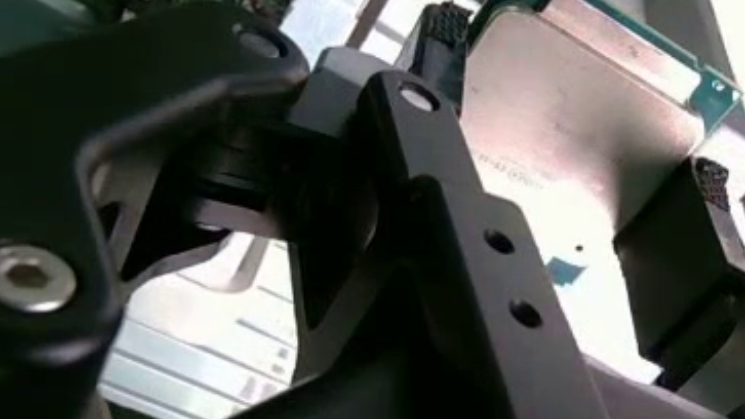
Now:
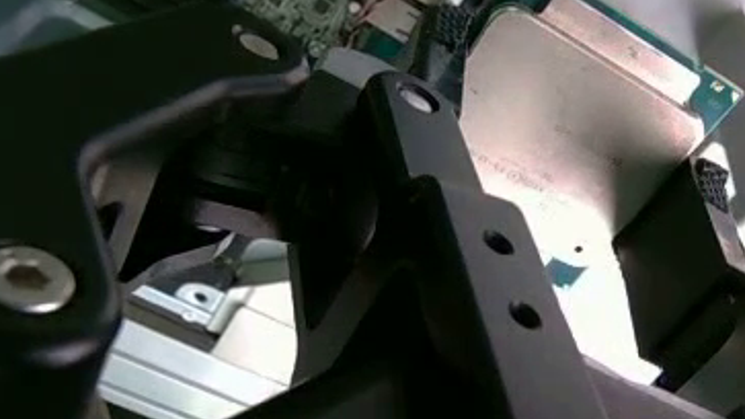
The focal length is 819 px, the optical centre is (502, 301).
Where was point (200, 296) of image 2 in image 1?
hidden
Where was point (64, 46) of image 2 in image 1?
on the gripper
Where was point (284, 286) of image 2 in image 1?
hidden
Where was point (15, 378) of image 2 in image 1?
on the gripper
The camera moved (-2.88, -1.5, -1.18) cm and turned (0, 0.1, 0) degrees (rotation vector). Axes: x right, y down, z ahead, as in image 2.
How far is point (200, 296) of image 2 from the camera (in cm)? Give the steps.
Same point in image 1: hidden, so can't triangulate
Depth ~ 29.3 cm
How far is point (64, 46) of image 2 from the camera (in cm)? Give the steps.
Same point in image 1: it moves with the camera, so can't triangulate
Depth ~ 8.6 cm
